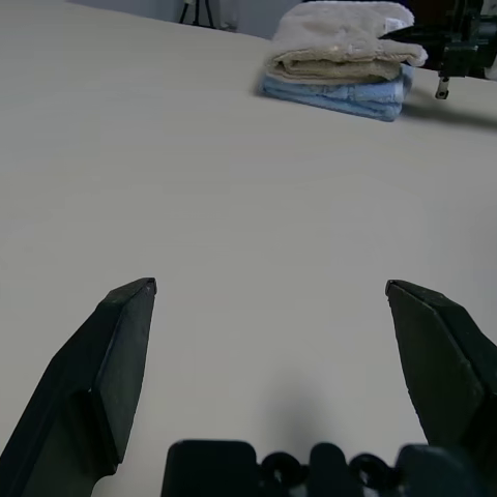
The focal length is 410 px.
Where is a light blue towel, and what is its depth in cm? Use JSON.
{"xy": [376, 100], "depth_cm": 51.4}
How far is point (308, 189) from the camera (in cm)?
38.0
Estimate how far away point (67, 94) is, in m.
0.538
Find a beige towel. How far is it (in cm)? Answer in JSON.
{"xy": [326, 44], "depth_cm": 49.2}
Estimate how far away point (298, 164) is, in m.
0.423
